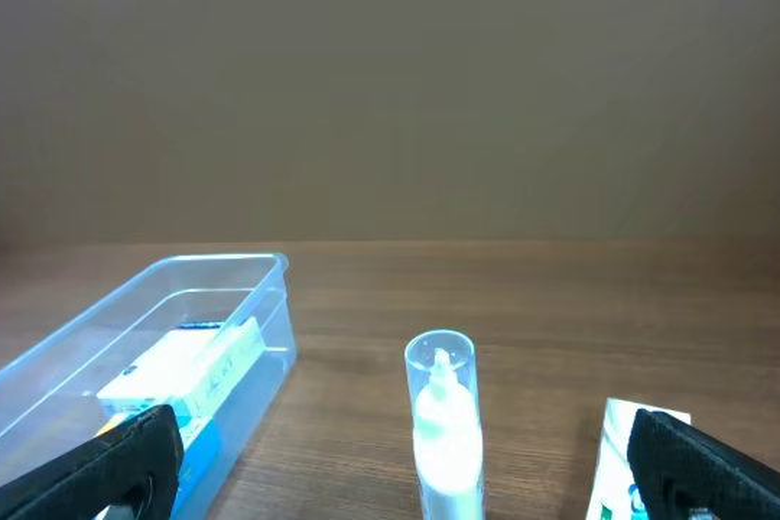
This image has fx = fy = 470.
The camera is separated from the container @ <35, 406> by 306 mm.
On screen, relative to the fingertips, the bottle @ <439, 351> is higher.
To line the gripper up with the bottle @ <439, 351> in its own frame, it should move 9 mm to the right and 45 mm down.
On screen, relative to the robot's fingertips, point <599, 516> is lower.
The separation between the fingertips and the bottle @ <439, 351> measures 100 mm.
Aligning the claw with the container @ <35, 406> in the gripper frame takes 253 mm to the left and 145 mm down.
